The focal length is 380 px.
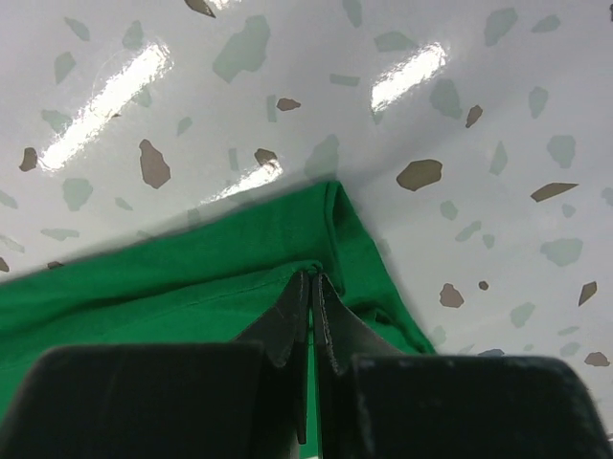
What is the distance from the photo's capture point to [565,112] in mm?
142

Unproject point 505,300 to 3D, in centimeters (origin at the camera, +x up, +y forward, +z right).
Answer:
(-3.6, 20.5, 10.5)

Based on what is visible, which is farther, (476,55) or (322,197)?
(322,197)

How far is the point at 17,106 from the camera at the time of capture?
14.5 cm

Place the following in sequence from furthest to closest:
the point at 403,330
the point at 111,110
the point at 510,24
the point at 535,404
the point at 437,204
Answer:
the point at 403,330 > the point at 437,204 > the point at 111,110 > the point at 510,24 > the point at 535,404

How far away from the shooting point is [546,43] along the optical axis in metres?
0.13

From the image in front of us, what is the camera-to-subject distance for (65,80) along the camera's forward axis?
0.455 ft

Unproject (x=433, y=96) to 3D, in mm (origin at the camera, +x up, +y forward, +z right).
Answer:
(52, 140, 45)

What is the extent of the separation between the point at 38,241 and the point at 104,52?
10.8 cm

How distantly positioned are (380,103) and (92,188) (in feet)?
0.43

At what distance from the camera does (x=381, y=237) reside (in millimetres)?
181

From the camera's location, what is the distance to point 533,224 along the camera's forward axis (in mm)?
174

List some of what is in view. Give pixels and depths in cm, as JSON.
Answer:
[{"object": "green cloth", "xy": [192, 277], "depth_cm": 19.1}]

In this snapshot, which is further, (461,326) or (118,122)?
(461,326)

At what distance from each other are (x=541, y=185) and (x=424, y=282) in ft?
0.23

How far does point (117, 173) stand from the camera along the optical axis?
162mm

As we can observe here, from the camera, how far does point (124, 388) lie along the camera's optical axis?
32mm

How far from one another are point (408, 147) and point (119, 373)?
0.14 meters
